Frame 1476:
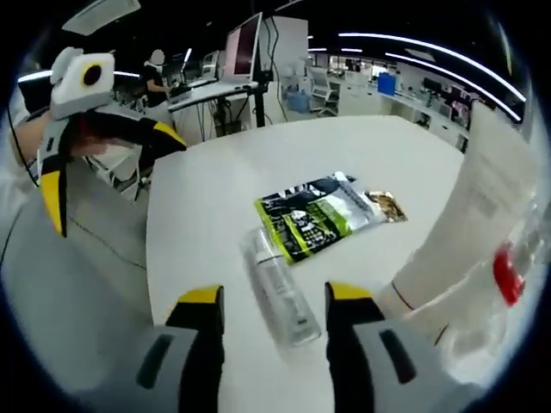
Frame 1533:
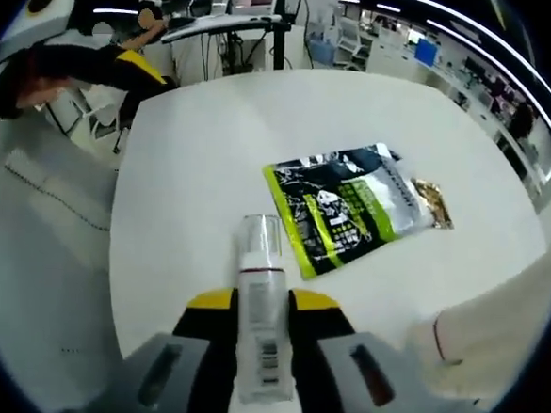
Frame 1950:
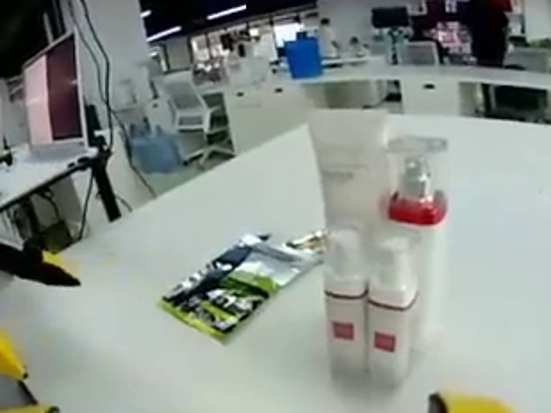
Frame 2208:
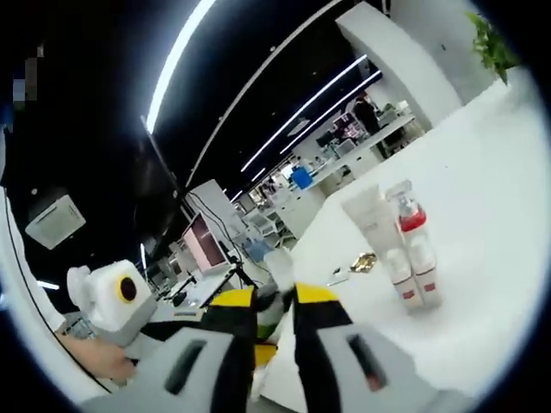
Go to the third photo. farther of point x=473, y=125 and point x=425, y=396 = Point x=473, y=125
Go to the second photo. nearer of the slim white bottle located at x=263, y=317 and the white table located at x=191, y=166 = The slim white bottle
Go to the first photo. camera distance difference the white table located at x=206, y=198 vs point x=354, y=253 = 0.082 m
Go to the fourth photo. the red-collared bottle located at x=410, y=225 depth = 0.165 m
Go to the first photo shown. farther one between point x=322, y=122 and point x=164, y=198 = Point x=322, y=122
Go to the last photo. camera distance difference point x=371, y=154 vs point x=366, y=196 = 1.792 m
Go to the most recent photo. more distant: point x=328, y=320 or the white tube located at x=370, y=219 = The white tube located at x=370, y=219
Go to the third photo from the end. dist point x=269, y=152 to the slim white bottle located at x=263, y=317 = 0.166 m
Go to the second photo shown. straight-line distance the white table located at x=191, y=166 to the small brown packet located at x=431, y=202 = 0.276 m
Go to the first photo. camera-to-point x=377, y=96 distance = 1.790 m
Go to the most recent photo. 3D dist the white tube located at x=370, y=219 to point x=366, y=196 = 0.030 m
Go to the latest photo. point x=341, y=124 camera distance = 4.324 m
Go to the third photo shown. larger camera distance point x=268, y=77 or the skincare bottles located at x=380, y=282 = Point x=268, y=77
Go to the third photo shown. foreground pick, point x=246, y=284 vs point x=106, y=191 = Point x=246, y=284
